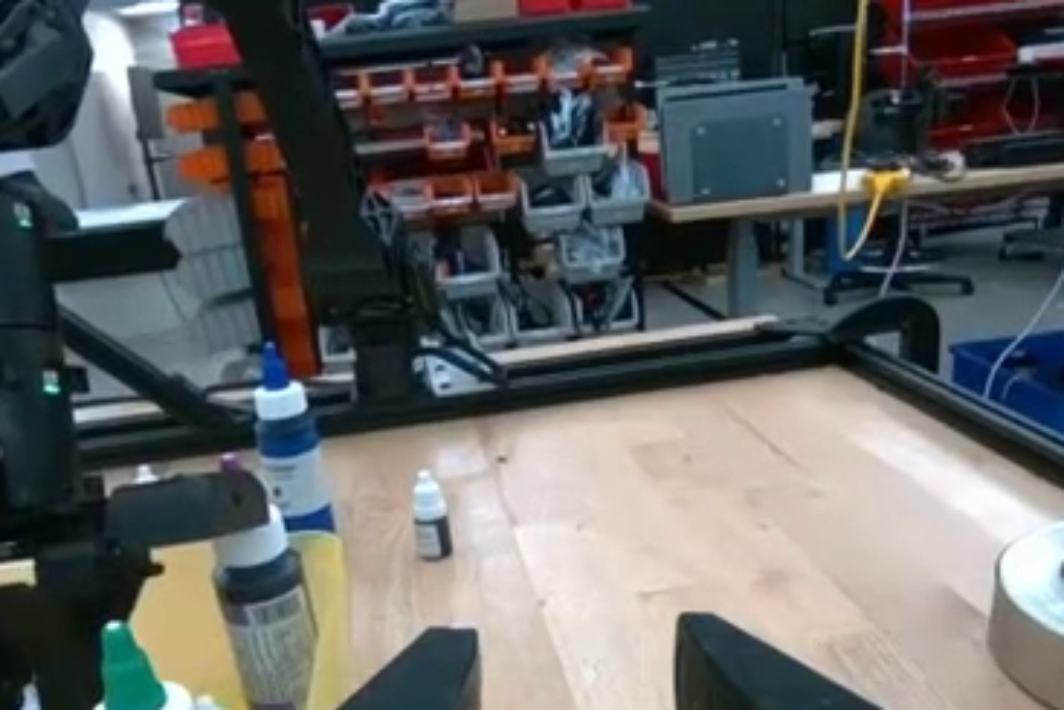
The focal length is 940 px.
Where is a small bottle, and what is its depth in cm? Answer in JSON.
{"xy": [262, 589], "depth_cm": 35.3}
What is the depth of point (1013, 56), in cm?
349.4
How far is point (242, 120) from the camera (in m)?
2.432
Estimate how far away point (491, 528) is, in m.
0.553
